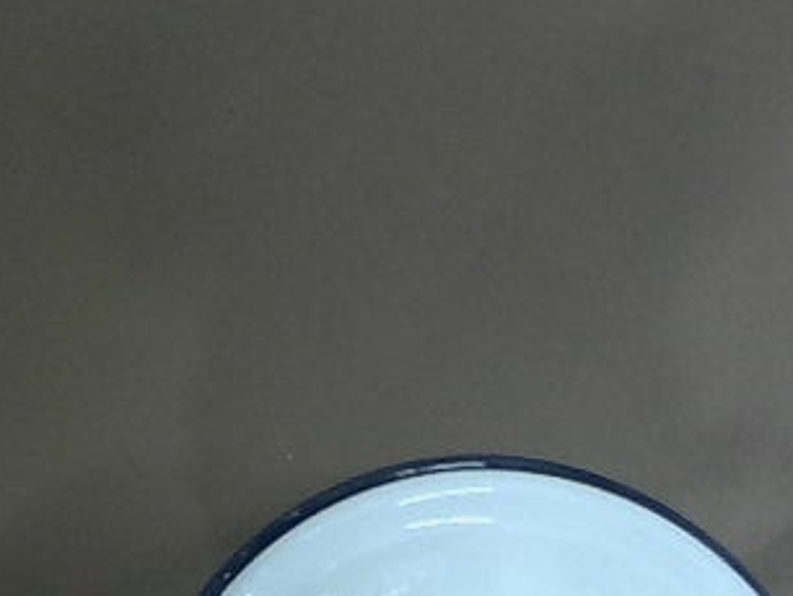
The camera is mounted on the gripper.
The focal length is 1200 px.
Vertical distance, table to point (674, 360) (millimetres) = 0
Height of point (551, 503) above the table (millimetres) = 106
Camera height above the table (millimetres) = 288
